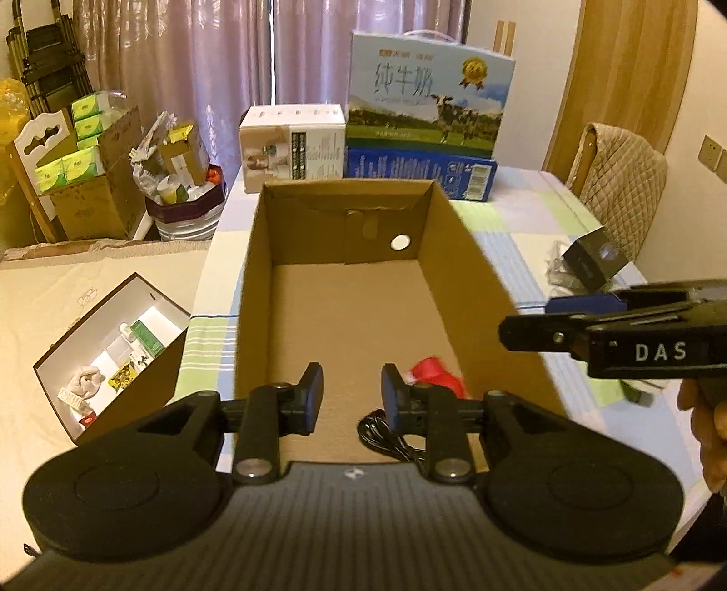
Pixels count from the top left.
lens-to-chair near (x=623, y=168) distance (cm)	70
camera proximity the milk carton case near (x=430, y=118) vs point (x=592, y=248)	point (x=592, y=248)
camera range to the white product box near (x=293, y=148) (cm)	52
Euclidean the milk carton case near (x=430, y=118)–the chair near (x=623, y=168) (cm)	69
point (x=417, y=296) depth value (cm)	42
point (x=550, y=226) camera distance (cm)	58
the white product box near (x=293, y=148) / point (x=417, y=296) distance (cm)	32
